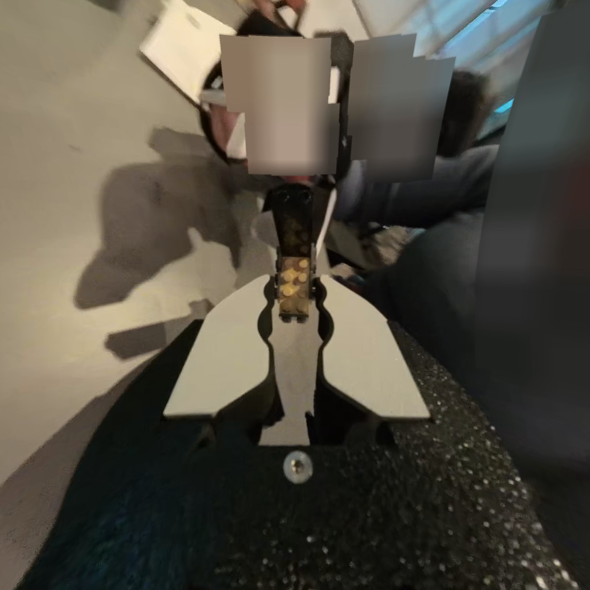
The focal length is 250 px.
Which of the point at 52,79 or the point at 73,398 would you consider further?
the point at 52,79

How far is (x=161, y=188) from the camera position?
17.8 cm

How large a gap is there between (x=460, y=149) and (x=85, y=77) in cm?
25.2

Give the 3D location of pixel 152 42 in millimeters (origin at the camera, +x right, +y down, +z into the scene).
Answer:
(-118, -209, 205)

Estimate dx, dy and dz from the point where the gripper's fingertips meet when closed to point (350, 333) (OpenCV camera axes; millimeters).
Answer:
(19, 23, -55)

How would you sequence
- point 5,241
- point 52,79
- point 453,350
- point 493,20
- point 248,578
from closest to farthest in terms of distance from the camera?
1. point 248,578
2. point 5,241
3. point 52,79
4. point 453,350
5. point 493,20

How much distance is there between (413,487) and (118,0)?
1.196ft

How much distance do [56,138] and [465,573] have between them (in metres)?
0.228

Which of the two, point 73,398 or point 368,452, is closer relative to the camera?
point 368,452

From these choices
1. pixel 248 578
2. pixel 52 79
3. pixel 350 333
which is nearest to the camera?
pixel 248 578

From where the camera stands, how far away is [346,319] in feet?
0.312

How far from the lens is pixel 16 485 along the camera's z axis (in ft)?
0.294

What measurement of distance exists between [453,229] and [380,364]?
0.313 m

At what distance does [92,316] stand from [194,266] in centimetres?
6.9

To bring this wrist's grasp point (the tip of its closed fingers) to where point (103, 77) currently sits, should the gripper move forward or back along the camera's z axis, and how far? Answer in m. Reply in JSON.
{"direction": "forward", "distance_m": 0.028}

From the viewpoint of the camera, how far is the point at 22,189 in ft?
0.391

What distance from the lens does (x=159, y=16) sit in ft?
0.783

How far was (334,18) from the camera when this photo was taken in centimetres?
295.4

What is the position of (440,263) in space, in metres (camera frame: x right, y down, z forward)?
(0.176, -0.039, 0.301)

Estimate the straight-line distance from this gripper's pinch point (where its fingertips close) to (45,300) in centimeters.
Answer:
11.8

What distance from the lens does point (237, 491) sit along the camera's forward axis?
4.6 cm

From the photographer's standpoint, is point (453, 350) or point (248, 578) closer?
point (248, 578)

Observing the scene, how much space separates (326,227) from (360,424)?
6.59 inches

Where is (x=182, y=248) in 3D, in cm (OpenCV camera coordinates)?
(-7.9, -3.3, 17.6)

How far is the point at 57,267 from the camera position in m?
0.119

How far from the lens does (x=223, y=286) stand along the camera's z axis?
0.631 feet

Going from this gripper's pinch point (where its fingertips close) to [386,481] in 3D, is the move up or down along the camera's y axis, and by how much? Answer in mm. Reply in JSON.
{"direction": "down", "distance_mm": 45}
